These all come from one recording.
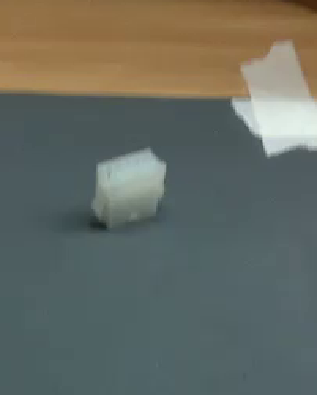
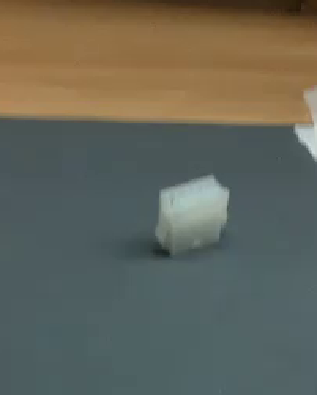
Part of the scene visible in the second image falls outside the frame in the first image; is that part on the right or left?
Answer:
left
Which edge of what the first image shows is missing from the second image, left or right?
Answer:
right
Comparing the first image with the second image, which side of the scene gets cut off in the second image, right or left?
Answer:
right
